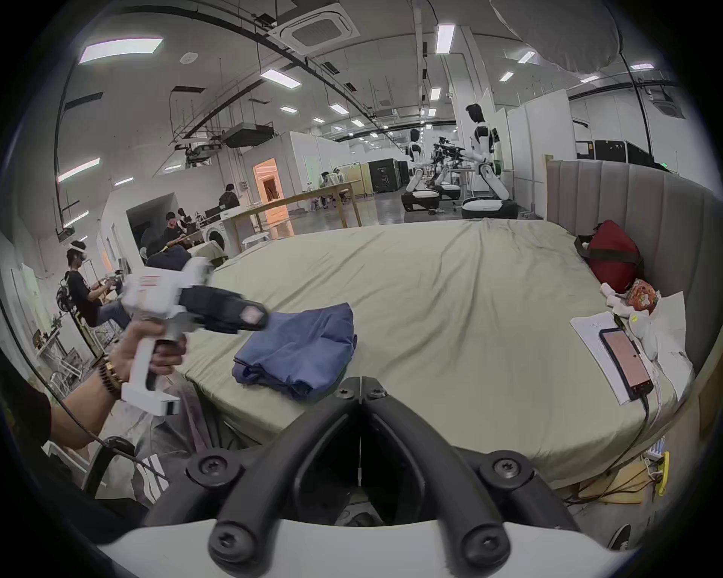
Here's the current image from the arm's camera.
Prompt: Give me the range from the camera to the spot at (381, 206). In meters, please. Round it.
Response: 5.1m or so.

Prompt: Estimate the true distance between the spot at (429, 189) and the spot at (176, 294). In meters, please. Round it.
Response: About 4.3m apart.

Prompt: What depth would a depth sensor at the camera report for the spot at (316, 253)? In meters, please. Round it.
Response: It's about 0.9m away.

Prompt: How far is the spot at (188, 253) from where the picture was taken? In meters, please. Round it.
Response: I'd estimate 1.4m.

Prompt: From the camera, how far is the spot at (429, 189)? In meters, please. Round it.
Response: Close to 3.7m.

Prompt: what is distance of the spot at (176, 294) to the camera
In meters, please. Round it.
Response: About 0.2m.

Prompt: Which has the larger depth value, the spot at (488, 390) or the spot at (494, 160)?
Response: The spot at (494, 160) is deeper.

